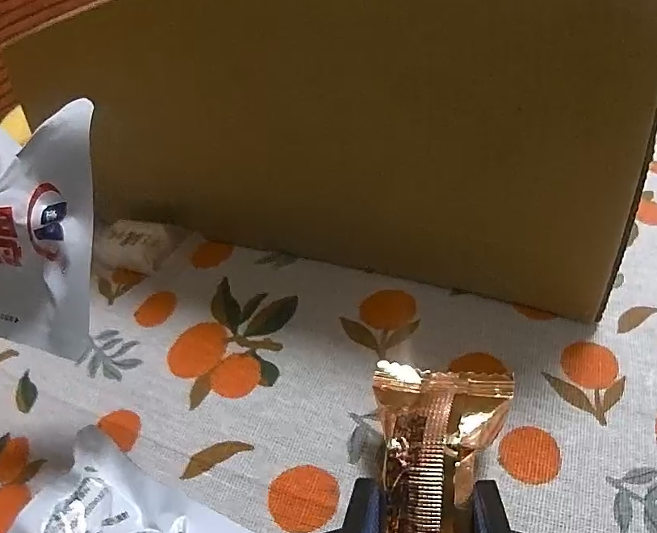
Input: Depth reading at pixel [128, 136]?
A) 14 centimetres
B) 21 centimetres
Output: B
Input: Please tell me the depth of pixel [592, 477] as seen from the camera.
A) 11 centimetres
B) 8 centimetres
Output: A
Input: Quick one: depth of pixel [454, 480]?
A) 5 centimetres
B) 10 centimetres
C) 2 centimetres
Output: B
